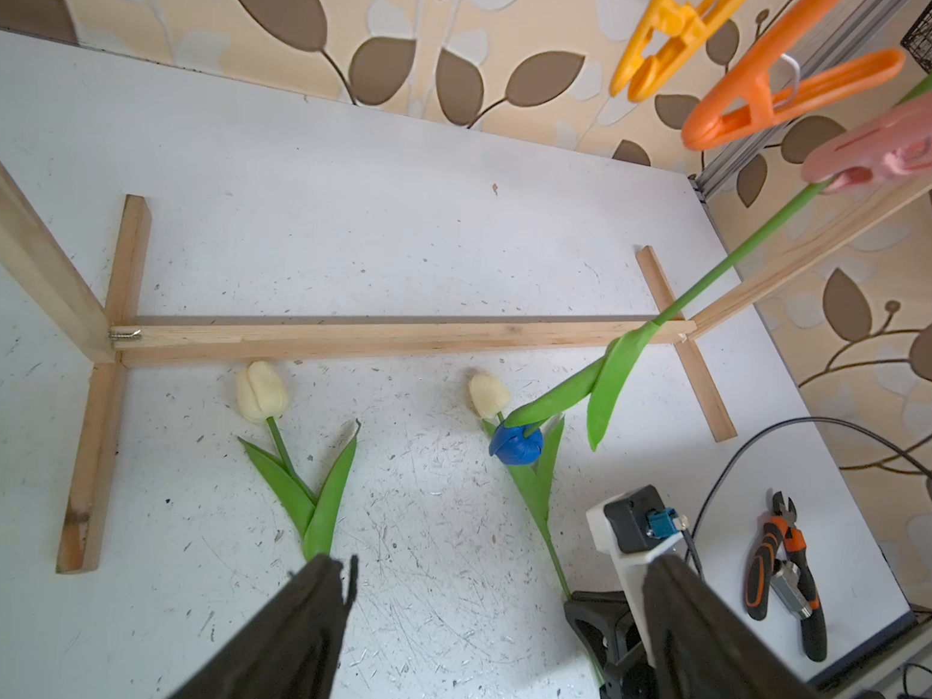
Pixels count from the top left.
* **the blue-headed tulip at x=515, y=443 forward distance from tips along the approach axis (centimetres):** 17
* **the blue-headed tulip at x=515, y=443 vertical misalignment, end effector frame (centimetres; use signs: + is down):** 10
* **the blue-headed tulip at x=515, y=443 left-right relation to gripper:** right
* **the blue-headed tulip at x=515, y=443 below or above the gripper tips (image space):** above
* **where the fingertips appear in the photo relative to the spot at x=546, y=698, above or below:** above
